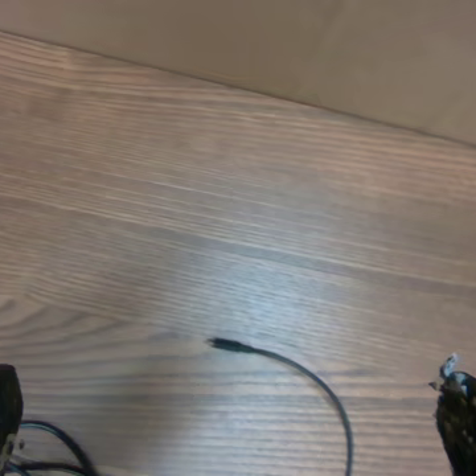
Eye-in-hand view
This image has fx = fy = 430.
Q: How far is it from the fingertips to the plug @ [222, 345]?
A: roughly 30.2 cm
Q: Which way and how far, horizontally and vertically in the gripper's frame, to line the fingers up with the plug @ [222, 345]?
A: 1.1 cm to the left / 18.7 cm down
